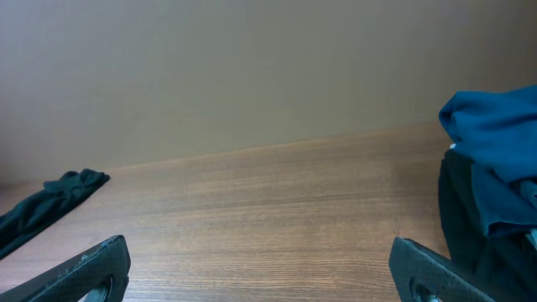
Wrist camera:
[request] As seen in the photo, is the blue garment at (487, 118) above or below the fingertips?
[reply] Above.
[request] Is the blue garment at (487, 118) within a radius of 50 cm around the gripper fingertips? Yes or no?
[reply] Yes.
